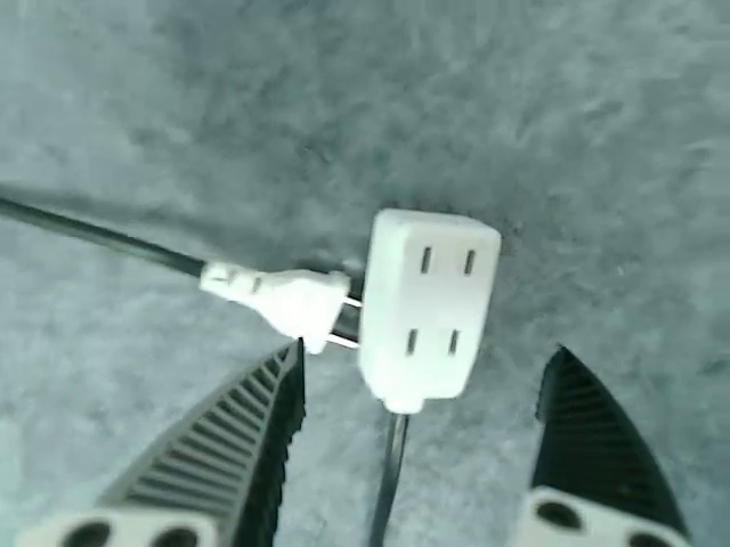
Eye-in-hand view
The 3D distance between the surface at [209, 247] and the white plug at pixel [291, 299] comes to 0.023 m.
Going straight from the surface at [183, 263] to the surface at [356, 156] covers 0.048 m.
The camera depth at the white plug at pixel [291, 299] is 0.126 m.
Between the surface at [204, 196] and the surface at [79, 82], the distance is 0.033 m.
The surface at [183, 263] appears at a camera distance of 0.123 m.
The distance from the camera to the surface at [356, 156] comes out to 0.115 m.
